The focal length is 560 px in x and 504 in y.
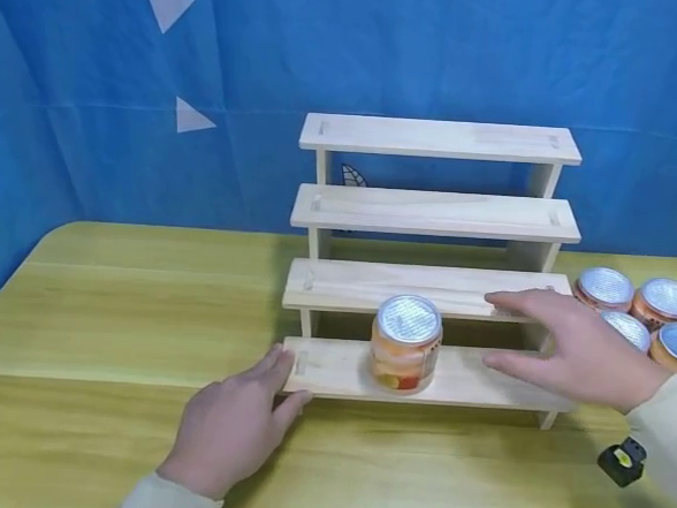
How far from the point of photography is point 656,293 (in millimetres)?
599

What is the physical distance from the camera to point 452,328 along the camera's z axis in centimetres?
91.4

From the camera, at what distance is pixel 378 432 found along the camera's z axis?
22.98 inches

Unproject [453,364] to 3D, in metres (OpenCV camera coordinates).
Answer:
(0.119, 0.126, 0.589)

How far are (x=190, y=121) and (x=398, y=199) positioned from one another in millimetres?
280

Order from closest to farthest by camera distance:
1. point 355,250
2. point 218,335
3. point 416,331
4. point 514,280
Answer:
point 416,331 < point 514,280 < point 218,335 < point 355,250

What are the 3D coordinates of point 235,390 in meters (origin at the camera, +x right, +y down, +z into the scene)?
(-0.087, 0.128, 0.509)

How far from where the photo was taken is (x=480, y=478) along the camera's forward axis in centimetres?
55.1

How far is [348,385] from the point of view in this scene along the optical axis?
1.864 feet

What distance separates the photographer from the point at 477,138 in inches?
22.91

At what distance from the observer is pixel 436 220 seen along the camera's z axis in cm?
58.0

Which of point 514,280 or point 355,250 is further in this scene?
point 355,250

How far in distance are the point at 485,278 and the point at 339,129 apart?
0.768 ft

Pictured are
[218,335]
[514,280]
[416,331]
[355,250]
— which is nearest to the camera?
[416,331]

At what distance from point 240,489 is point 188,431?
0.102 metres

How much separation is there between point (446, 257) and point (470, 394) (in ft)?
0.750

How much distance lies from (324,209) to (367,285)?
9.8 cm

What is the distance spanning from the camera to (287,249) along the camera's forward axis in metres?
0.780

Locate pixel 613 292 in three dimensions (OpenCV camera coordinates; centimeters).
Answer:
(30.3, 4.7, 60.4)

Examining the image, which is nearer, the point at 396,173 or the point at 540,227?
the point at 540,227

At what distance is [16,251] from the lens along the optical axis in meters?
0.757

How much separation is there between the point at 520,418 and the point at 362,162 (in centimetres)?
36.9
